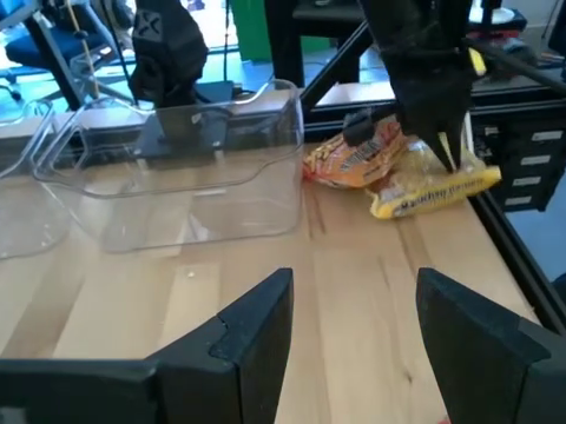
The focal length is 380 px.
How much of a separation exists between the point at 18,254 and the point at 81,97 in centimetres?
198.0

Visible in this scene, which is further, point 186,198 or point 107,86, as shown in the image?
point 107,86

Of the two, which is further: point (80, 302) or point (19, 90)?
point (19, 90)

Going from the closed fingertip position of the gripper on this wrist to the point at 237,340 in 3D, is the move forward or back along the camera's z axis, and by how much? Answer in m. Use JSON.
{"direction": "back", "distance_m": 0.043}

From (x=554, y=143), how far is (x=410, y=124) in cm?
36.0

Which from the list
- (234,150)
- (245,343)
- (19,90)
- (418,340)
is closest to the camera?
(245,343)

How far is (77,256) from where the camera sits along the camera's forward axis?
0.440 m

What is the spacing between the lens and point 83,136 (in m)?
0.577

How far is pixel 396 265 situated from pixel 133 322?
0.257m

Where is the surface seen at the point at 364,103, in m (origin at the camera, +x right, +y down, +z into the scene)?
(0.128, -0.169, 0.585)

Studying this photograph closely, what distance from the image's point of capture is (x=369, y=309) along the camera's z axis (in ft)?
1.128

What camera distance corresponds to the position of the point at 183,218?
1.523ft

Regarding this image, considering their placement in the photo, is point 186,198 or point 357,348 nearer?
point 357,348

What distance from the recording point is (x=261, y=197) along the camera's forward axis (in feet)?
1.567

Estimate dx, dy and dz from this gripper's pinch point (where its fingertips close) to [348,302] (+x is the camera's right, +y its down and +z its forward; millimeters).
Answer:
(41, 64, 244)

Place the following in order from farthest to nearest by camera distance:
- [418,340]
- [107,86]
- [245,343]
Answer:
[107,86] > [418,340] > [245,343]

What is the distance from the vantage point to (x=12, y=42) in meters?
2.246

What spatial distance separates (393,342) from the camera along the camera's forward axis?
1.043 ft

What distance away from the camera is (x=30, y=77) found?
3034 millimetres

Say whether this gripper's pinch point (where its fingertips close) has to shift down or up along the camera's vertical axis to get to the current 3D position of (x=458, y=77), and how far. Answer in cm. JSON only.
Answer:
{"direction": "up", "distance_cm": 13.6}

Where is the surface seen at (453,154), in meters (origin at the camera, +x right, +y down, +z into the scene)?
(0.177, -0.059, 0.382)

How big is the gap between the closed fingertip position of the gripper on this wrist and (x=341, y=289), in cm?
26.5

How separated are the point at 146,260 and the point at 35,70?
10.725 ft

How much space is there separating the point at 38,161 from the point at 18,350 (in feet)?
0.637

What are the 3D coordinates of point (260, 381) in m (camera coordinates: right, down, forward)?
(-0.004, 0.031, 0.070)

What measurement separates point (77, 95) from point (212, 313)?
2.105m

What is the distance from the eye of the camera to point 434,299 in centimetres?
8.7
